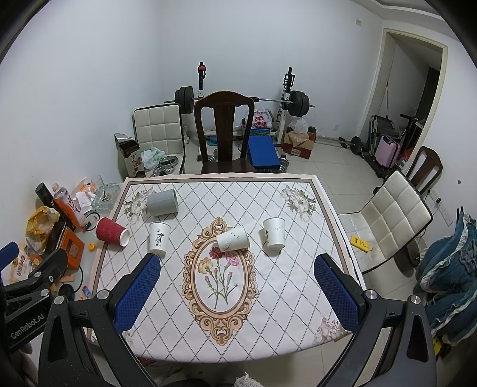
After a left-right mirror of this image, would the white printed cup seen at x=159, y=231 sit in the left or right half? Answer in JSON. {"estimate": "right"}
Suppose the white printed cup seen at x=159, y=231 was accidentally set down in the white paper cup seen at x=274, y=226's spot. To return it, should it go right or left in this view? Answer in JSON. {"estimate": "left"}
